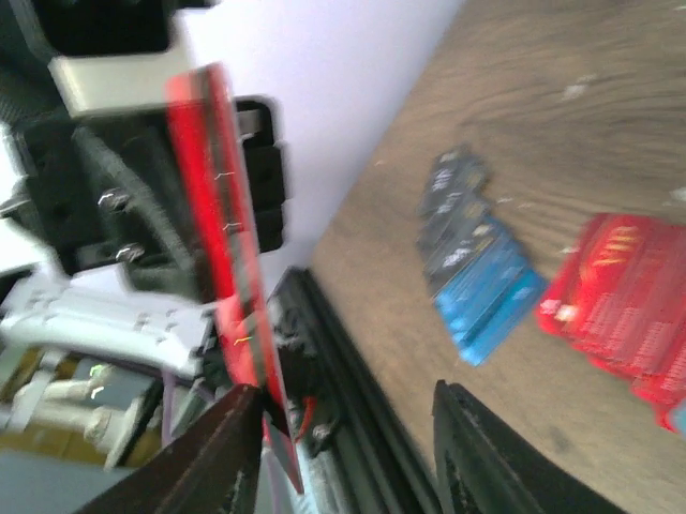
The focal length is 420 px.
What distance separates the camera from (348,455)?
411 millimetres

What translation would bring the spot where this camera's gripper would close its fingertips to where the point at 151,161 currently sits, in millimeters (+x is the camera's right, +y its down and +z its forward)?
(-61, -64, 35)

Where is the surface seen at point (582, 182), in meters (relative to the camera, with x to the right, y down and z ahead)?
(0.187, -0.057, 0.320)

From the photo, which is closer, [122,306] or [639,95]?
[639,95]

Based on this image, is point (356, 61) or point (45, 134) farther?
point (356, 61)

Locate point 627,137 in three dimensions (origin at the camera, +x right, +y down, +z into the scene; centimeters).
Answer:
(21.1, -8.8, 30.4)

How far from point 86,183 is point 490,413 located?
0.160 meters

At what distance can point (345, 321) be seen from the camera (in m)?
0.535

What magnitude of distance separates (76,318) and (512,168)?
45.2 centimetres

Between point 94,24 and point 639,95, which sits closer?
point 94,24

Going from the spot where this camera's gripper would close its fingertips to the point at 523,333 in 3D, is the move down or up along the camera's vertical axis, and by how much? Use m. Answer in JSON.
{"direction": "down", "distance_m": 0.022}

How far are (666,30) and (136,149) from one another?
388 millimetres

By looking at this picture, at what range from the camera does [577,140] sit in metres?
0.342

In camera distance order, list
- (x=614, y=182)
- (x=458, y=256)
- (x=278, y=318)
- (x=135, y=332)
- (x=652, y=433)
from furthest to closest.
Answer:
(x=278, y=318) → (x=135, y=332) → (x=458, y=256) → (x=614, y=182) → (x=652, y=433)

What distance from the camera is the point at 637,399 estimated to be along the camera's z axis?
0.228 meters

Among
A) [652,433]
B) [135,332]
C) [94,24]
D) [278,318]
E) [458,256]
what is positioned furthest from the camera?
[278,318]

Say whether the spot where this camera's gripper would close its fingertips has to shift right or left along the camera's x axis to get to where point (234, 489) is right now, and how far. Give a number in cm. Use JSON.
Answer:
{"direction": "left", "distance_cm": 2.2}

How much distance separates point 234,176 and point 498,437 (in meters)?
0.064

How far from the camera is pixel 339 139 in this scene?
2.439 feet

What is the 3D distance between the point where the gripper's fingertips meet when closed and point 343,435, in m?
0.369

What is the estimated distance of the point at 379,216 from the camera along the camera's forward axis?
1.904 feet

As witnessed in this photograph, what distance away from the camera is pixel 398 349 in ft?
1.380

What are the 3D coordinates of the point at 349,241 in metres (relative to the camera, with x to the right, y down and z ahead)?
(0.014, -0.023, 0.627)

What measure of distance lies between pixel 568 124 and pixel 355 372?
0.322 metres

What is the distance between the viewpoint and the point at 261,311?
0.086 meters

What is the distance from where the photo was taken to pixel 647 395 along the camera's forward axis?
0.220 metres

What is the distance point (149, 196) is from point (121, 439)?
4.521ft
